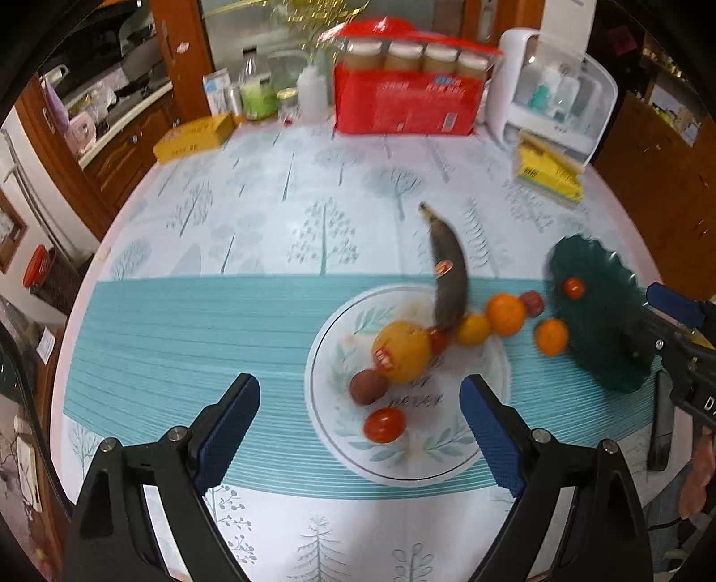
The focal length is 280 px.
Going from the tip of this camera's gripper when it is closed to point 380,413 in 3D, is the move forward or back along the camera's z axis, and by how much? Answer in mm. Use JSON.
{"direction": "forward", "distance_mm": 79}

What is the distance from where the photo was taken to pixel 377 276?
30.0 cm

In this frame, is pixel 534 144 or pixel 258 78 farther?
pixel 258 78

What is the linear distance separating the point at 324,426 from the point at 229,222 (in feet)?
0.961

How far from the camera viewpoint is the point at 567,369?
0.242 metres

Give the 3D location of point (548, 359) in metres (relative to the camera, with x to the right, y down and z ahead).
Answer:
(0.215, 0.063, 0.249)

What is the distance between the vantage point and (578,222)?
357mm

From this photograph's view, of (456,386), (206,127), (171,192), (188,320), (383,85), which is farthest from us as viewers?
(206,127)

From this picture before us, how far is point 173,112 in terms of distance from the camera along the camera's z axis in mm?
1148

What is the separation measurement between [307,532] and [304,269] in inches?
10.73

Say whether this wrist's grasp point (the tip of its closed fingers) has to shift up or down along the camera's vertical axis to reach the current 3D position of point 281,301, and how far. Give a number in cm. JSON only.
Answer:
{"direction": "up", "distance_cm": 3.7}

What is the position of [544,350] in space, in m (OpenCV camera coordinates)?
(0.197, 0.049, 0.237)

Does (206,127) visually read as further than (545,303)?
Yes

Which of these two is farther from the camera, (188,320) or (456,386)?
(188,320)

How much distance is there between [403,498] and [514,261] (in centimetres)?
30.1

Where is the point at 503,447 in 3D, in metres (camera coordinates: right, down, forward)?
(0.047, 0.046, 0.070)

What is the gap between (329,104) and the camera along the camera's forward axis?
46.6 cm

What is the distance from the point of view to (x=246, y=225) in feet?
1.118

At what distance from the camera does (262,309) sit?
0.924ft

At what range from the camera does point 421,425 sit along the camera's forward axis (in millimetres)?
226

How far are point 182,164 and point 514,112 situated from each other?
2.203 ft

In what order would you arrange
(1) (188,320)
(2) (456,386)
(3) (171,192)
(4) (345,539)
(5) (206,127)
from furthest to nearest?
(5) (206,127) → (3) (171,192) → (1) (188,320) → (2) (456,386) → (4) (345,539)

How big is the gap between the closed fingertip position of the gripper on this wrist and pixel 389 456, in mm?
132

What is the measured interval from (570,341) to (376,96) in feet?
1.502

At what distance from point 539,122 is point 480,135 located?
0.492 feet

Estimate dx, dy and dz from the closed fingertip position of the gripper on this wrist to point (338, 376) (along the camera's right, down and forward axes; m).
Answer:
(-0.017, 0.033, 0.118)

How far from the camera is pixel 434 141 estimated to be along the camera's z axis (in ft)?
1.470
